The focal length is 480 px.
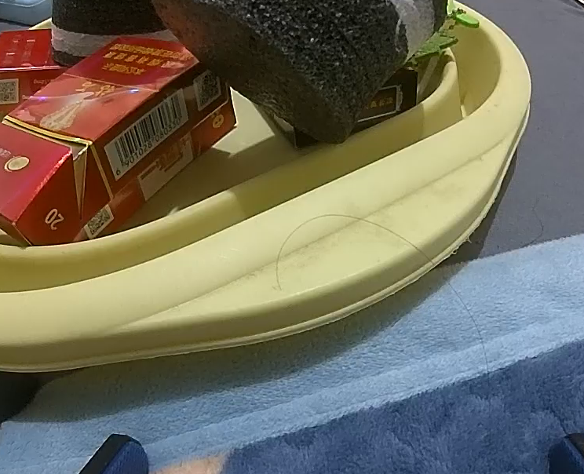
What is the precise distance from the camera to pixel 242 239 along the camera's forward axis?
10.3 cm

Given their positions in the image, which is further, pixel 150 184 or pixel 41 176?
pixel 150 184

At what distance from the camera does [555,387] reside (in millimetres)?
100

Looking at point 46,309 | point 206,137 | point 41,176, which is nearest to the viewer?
point 46,309

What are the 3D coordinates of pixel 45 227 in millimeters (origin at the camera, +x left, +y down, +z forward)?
(67, -4, 120)

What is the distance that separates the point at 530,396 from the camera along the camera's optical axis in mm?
100

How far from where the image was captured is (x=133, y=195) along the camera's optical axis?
0.146m

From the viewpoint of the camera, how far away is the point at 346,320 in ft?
0.396

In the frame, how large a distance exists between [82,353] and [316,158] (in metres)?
0.078

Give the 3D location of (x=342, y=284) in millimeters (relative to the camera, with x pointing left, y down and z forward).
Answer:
(-10, 10, 98)

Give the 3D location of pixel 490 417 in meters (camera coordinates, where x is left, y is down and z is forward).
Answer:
(-0.045, 0.041, 0.098)

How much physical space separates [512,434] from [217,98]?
142 mm

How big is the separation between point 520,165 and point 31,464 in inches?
7.32

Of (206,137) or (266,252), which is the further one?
(206,137)

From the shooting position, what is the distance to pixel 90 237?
13.4 cm

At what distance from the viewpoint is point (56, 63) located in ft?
0.642

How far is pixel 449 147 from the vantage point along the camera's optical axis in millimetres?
122

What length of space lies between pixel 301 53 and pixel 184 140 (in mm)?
65

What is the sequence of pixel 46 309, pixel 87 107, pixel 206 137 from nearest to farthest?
pixel 46 309 < pixel 87 107 < pixel 206 137

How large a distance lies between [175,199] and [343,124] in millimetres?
65

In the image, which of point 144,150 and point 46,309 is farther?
point 144,150

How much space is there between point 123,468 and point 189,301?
39 millimetres

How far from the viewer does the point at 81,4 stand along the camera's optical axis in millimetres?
170
